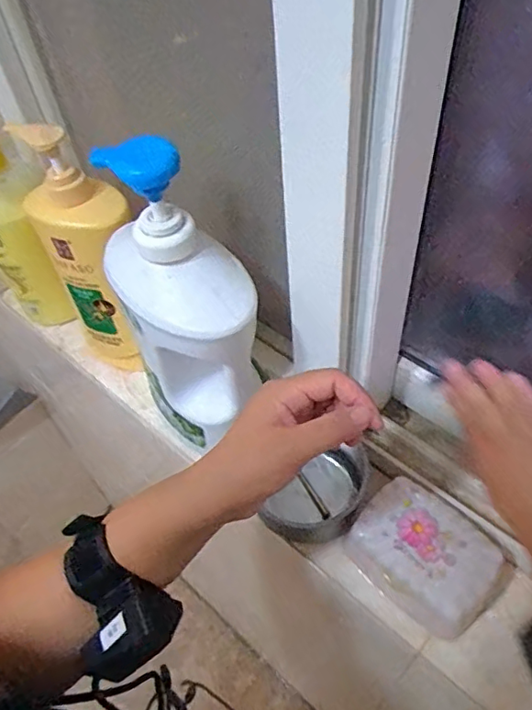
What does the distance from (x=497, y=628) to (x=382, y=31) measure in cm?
41.8

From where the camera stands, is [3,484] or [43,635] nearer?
[43,635]

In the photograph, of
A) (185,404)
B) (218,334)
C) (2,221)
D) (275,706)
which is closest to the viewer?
(218,334)

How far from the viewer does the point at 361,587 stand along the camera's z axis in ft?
1.447

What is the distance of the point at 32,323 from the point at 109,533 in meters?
0.398

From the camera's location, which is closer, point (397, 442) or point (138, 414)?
point (397, 442)

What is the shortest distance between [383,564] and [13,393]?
35.27 inches

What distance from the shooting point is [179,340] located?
0.387 metres

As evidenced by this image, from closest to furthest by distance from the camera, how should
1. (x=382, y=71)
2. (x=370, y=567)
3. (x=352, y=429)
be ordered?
1. (x=382, y=71)
2. (x=352, y=429)
3. (x=370, y=567)

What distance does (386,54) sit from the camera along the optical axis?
26.0 cm

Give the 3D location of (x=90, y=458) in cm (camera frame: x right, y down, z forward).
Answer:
(-39.4, 23.2, 124.4)

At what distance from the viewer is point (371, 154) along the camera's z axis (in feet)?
0.981

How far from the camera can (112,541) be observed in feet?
1.131

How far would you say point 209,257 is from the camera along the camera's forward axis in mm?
387

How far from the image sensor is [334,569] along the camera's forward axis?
0.458 meters

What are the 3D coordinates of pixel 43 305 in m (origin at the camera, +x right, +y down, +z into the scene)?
(-0.262, -0.059, 0.658)

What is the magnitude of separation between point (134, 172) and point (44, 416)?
37.12 inches

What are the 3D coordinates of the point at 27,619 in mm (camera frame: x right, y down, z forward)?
(-148, 165, 344)

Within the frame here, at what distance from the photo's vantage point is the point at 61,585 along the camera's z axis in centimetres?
35.2

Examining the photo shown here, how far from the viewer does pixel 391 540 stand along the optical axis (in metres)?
0.427

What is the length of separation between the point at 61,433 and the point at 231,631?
569 mm

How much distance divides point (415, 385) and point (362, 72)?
0.325 metres

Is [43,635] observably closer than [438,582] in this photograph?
Yes
